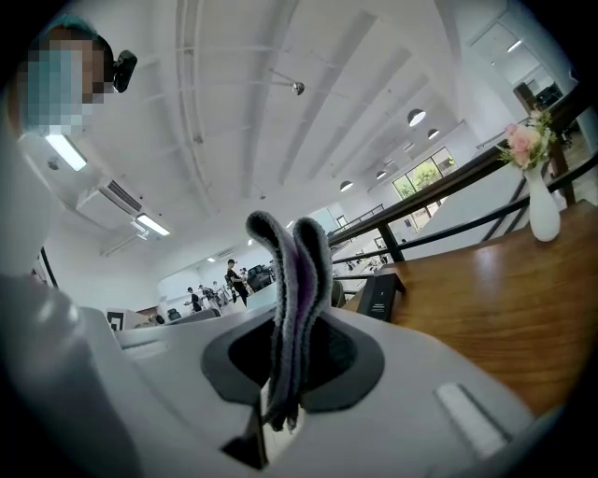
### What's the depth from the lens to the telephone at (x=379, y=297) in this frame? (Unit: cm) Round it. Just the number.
50

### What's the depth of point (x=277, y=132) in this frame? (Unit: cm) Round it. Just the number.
336

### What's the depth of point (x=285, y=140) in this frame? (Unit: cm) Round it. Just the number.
378

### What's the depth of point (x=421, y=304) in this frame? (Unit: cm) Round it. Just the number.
39

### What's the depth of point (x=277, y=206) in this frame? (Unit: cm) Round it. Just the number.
584

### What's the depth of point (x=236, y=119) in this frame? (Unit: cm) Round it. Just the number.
245

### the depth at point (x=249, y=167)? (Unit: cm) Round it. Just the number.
408

